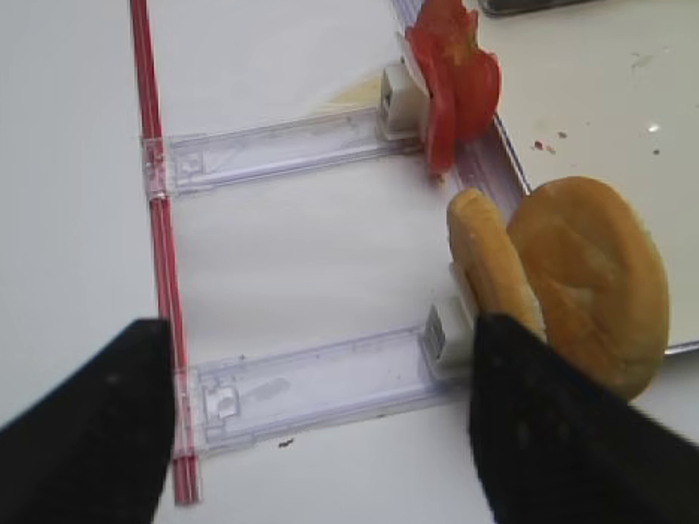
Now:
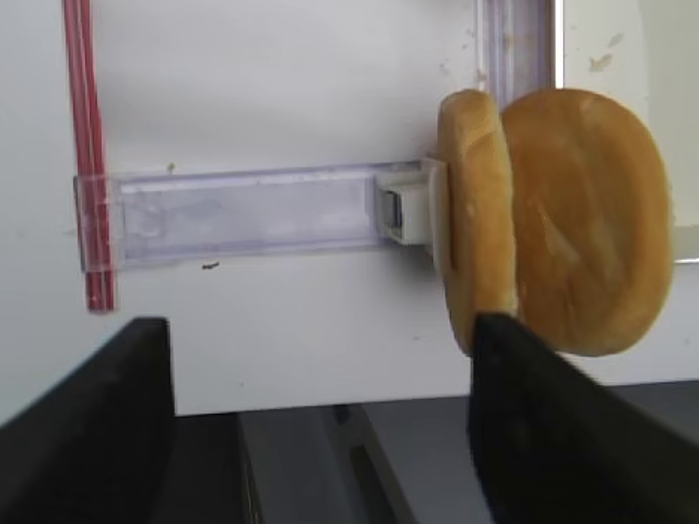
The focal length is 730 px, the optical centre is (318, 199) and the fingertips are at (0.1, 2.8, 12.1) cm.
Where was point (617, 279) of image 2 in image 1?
[618, 276]
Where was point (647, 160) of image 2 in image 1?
[603, 189]
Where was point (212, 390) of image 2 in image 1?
out of view
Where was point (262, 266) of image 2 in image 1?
[333, 436]
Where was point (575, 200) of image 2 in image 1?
[568, 250]
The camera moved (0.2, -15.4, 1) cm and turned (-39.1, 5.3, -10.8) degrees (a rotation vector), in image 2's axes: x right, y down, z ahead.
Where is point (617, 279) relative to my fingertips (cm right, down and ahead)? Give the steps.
In image 1: (618, 276)
Lens distortion: small
Corrected for the turn = (618, 276) rotated by (39.1, -5.3, 10.8) degrees = (609, -204)
Disparity in y = -204 - 279 = -483 px
Pixels from centre = -204 - 199 = -403 px
Depth = (focal length * move down - pixels from centre * move ahead) / disparity = (730 * (-15.4) - (-403) * 1) / (-483) = (-11242 - (-403)) / (-483) = -10839 / (-483) = 22.4 cm
Right of the camera = (x - centre x) * depth / focal length = (617 - 318) * 22.4 / 730 = 9.2 cm
Down from the camera = (y - centre y) * depth / focal length = (279 - 199) * 22.4 / 730 = 2.5 cm
Offset = (right, down, depth) - fingertips = (9.2, 2.5, 22.4) - (0.1, 2.8, 12.1) = (9.1, -0.3, 10.3) cm
Between the fingers? no
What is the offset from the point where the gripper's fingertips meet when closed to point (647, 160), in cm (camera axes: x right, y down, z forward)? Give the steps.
In image 1: (603, 189)
Lens distortion: small
Corrected for the turn = (603, 189) rotated by (39.1, -5.3, 10.8) degrees = (639, -324)
Disparity in y = -324 - 160 = -484 px
Pixels from centre = -324 - 199 = -523 px
Depth = (focal length * move down - pixels from centre * move ahead) / disparity = (730 * (-15.4) - (-523) * 1) / (-484) = (-11242 - (-523)) / (-484) = -10719 / (-484) = 22.1 cm
Right of the camera = (x - centre x) * depth / focal length = (647 - 318) * 22.1 / 730 = 10.0 cm
Down from the camera = (y - centre y) * depth / focal length = (160 - 199) * 22.1 / 730 = -1.2 cm
Offset = (right, down, depth) - fingertips = (10.0, -1.2, 22.1) - (0.1, 2.8, 12.1) = (9.9, -4.0, 10.0) cm
Between the fingers? no
